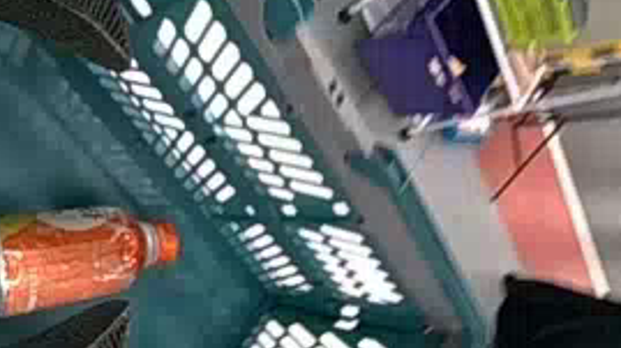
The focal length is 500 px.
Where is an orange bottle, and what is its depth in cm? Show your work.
Pixel: (51, 259)
Edge pixels: (67, 211), (82, 300)
Size in the image = √((82 - 67)² + (300 - 211)²) = 90 px
Actual size ≈ 6.1 cm
Distance from the camera = focal length · actual size / size in the image = 500 · 6.1 / 90 = 33.9 cm
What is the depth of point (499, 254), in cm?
313.6
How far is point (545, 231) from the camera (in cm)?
342.1
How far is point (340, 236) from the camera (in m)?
0.361
